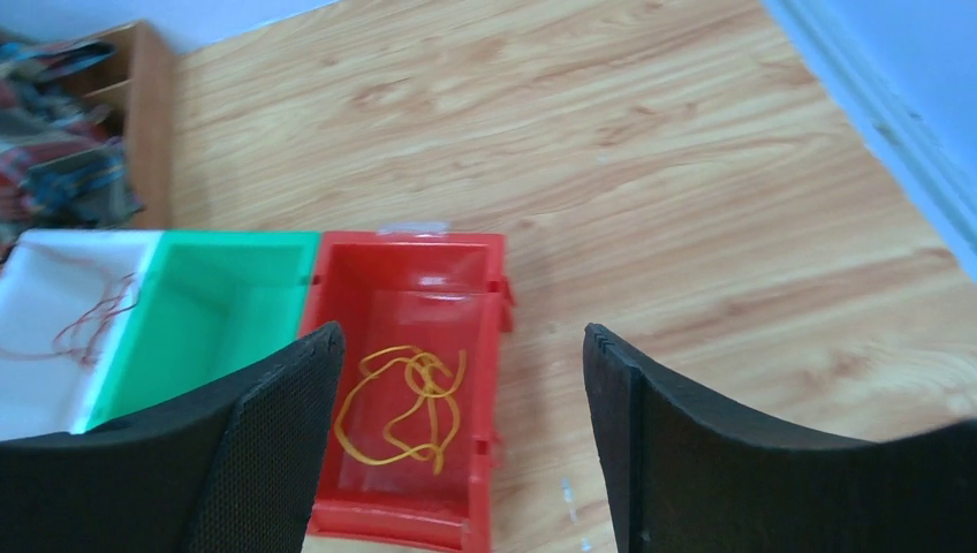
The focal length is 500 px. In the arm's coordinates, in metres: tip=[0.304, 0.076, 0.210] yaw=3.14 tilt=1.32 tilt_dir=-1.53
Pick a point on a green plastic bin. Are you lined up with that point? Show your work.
Green plastic bin: at (214, 317)
Where the gripper would land if it went straight down: (529, 433)
Gap right in the image ≈ -0.238 m
Gap up in the image ≈ 0.088 m
Image right, in the arm's axes = (cos(yaw), sin(yaw)) = (cos(3.14), sin(3.14)) = (-1.000, 0.002)
Image up, in the arm's axes = (-sin(yaw), cos(yaw)) = (-0.002, -1.000)
Move = gap right * image right + gap up * image up = -0.238 * (-1.000, 0.002) + 0.088 * (-0.002, -1.000) = (0.238, -0.088) m
New position = tip + move = (0.304, 0.076) + (0.238, -0.088) = (0.542, -0.012) m
Distance to move = sqrt(0.238^2 + (-0.088)^2) = 0.254 m
Lined up (within 0.02 m)? 0.254 >= 0.02, so no
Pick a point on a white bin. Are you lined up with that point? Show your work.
White bin: at (52, 288)
Where the gripper would land if it went straight down: (529, 433)
Gap right in the image ≈ -0.356 m
Gap up in the image ≈ 0.105 m
Image right, in the arm's axes = (cos(yaw), sin(yaw)) = (cos(3.14), sin(3.14)) = (-1.000, 0.002)
Image up, in the arm's axes = (-sin(yaw), cos(yaw)) = (-0.002, -1.000)
Move = gap right * image right + gap up * image up = -0.356 * (-1.000, 0.002) + 0.105 * (-0.002, -1.000) = (0.356, -0.106) m
New position = tip + move = (0.304, 0.076) + (0.356, -0.106) = (0.660, -0.030) m
Distance to move = sqrt(0.356^2 + (-0.106)^2) = 0.371 m
Lined up (within 0.02 m)? 0.371 >= 0.02, so no
